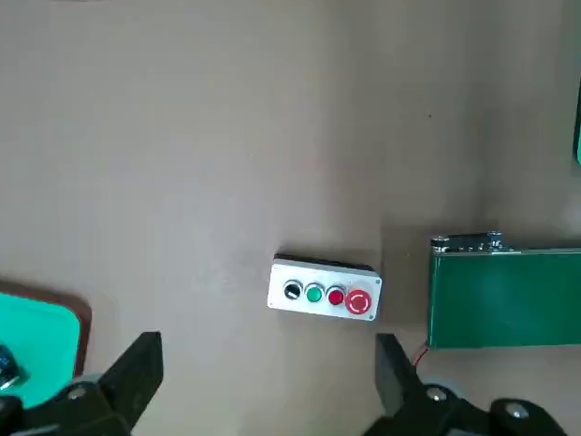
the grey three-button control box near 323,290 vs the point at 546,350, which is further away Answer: The point at 546,350 is further.
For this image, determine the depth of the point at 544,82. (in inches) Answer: I'd estimate 22.8 in.
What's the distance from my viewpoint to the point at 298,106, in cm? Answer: Estimated at 58.1 cm.
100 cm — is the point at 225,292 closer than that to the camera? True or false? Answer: True.
